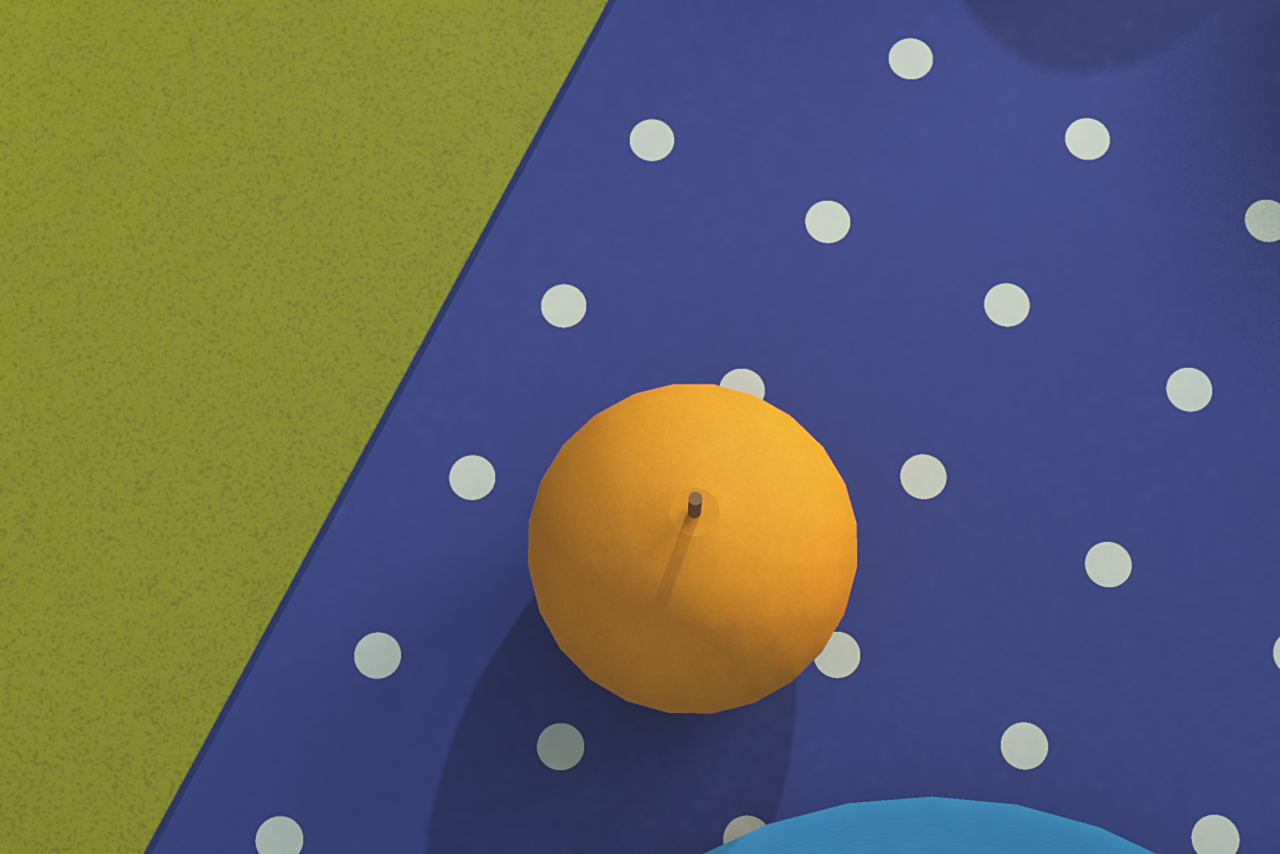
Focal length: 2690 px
The point at [664, 75] — depth?
a. 1.175 m
b. 0.581 m

b

Along the viewing direction, how far away is the point at [717, 595]?
a. 0.162 m
b. 0.282 m
c. 0.861 m
d. 0.493 m

d

For this image, is the point at [242, 160] less than 3 m away from the camera?
a. Yes
b. No

a

Can you estimate how far the point at [664, 75] is from the point at [242, 160]?
a. 0.948 m
b. 0.437 m

a

Camera-to-point at [713, 417] range?
a. 0.115 m
b. 0.504 m
c. 0.240 m

b

If I'm looking through this camera, how far away is the point at [766, 578]?
a. 0.722 m
b. 0.495 m
c. 0.339 m
d. 0.233 m

b

At what distance from the camera does the point at [1050, 527] appear?
a. 0.363 m
b. 0.553 m
c. 0.237 m
d. 0.845 m

b

